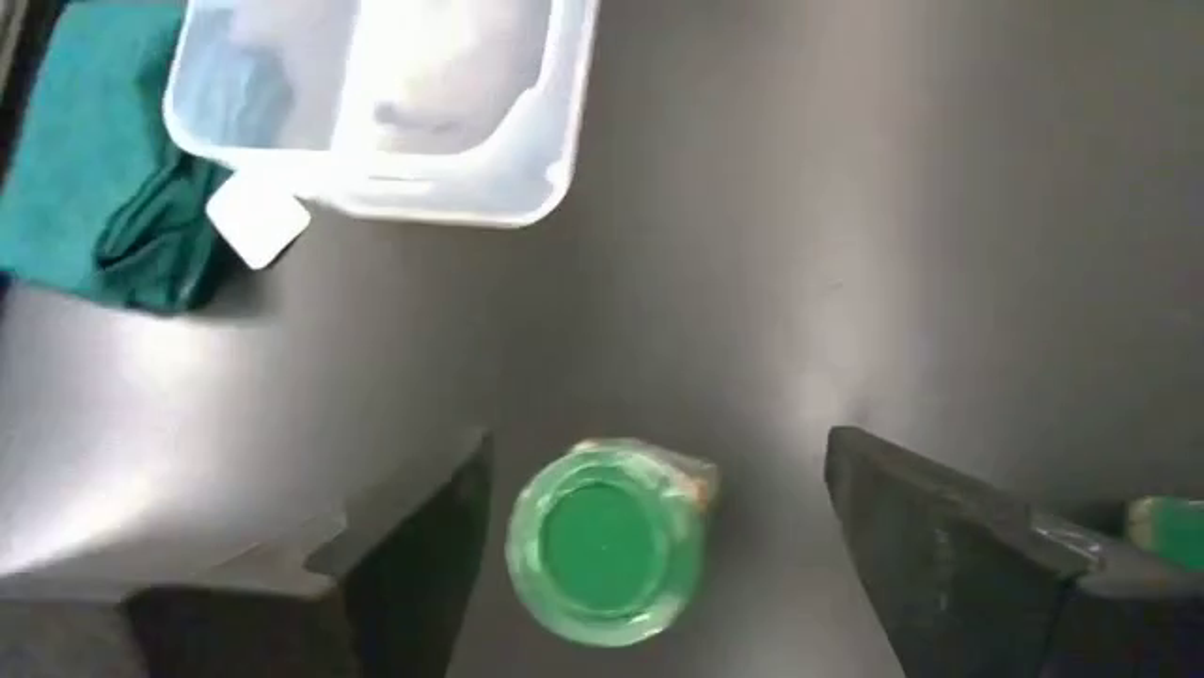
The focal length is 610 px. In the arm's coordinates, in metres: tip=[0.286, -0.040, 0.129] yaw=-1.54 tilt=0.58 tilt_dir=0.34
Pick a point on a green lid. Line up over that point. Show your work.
Green lid: at (604, 545)
Going straight down, the gripper lands at: (703, 458)
Offset right in the picture ~ -0.018 m
Offset up in the picture ~ -0.020 m
Picture right, in the arm's axes = (cos(yaw), sin(yaw)) = (cos(-1.54), sin(-1.54)) = (0.031, -1.000)
Picture up, in the arm's axes = (-sin(yaw), cos(yaw)) = (1.000, 0.031)
Move = offset right * picture right + offset up * picture up = -0.018 * (0.031, -1.000) + (-0.020) * (1.000, 0.031) = (-0.021, 0.017) m
Target = tip + move = (0.286, -0.040) + (-0.021, 0.017) = (0.265, -0.023) m
Distance to move = sqrt((-0.021)**2 + 0.017**2) = 0.027 m
Already lined up (within 0.02 m)? 0.027 >= 0.02, so no
